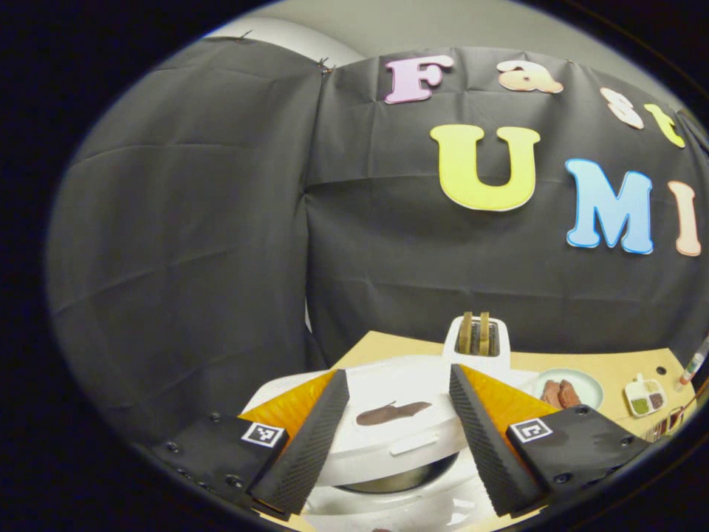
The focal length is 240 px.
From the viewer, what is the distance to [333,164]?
873 mm

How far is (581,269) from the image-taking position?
434 millimetres

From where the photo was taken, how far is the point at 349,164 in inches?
32.77

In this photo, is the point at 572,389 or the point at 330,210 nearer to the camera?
the point at 572,389

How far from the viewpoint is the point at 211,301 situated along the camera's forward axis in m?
0.67

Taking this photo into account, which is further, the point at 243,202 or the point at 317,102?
the point at 317,102

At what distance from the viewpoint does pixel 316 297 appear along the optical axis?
3.318ft

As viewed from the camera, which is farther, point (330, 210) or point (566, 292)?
point (330, 210)

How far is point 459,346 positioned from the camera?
1.324ft

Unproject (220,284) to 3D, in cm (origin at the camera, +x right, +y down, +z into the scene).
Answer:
(-45.3, 6.5, 69.9)

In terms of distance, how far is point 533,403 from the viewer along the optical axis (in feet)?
0.23

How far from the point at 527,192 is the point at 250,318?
1.02 metres

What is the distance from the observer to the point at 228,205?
690mm

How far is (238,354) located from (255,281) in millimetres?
316

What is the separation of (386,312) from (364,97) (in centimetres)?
101.2

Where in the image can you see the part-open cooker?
(392, 442)

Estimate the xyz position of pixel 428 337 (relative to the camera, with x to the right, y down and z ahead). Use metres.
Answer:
(0.252, 0.285, 0.758)

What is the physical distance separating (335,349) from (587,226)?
1.11 meters
